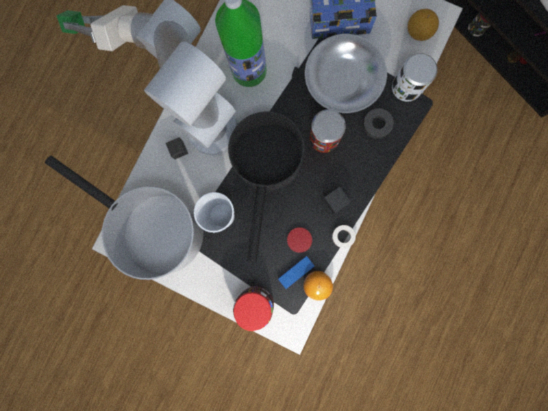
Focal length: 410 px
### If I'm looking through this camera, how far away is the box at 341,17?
37.1 inches

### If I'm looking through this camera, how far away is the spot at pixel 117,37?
35.1 inches

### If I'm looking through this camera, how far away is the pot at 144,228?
39.0 inches

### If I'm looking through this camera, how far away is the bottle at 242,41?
30.9 inches

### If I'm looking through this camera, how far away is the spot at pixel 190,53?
25.5 inches

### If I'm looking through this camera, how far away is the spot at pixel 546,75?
60.1 inches

